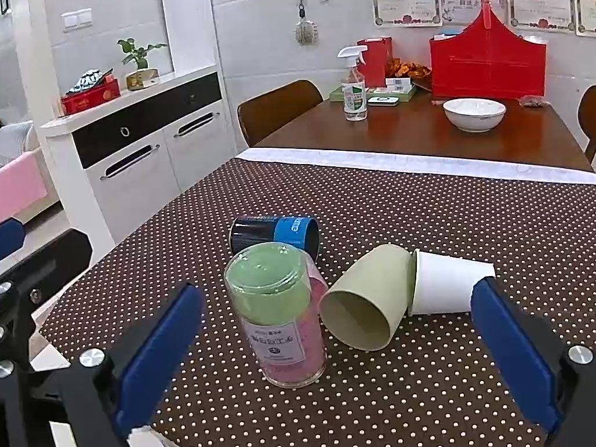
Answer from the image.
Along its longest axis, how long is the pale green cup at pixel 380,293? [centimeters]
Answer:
11.9 centimeters
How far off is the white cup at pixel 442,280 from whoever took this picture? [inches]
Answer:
13.4 inches
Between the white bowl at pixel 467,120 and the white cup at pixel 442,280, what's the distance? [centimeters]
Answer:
59.8 centimeters
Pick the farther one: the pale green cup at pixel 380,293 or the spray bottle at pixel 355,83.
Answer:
the spray bottle
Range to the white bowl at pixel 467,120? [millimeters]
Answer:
836 millimeters
